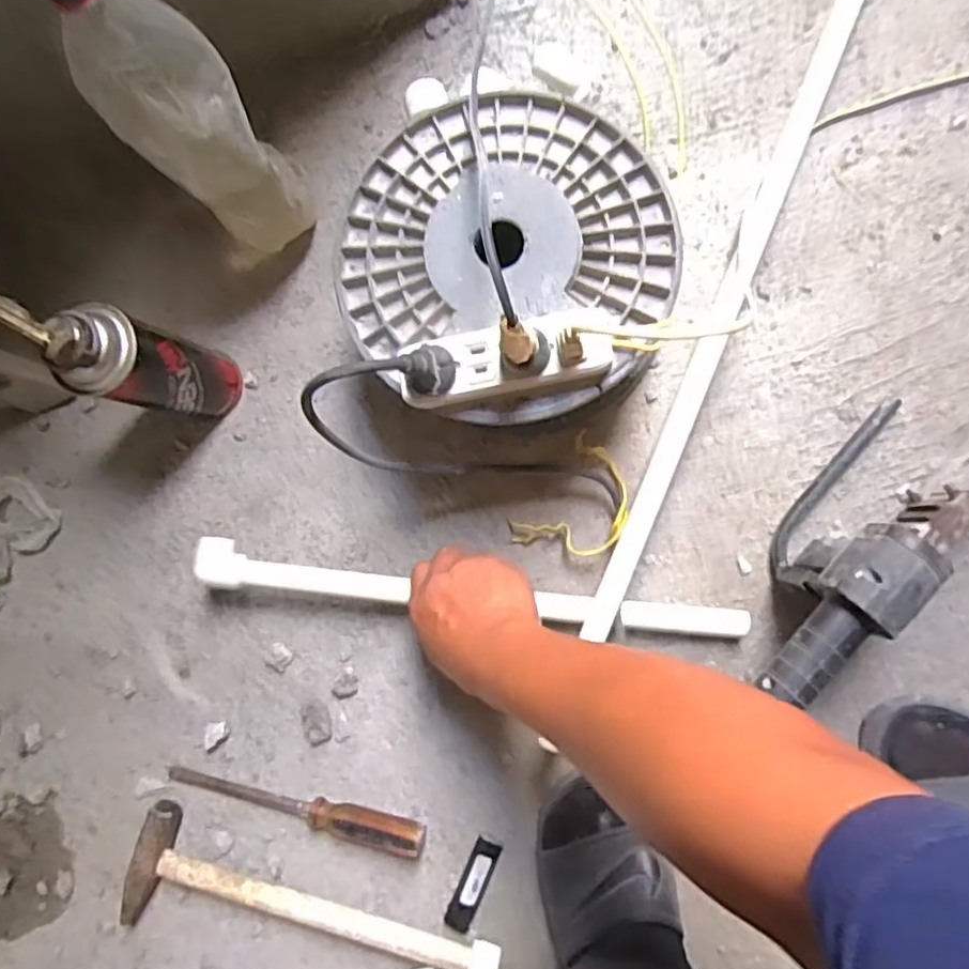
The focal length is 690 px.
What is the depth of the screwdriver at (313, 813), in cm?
59.3
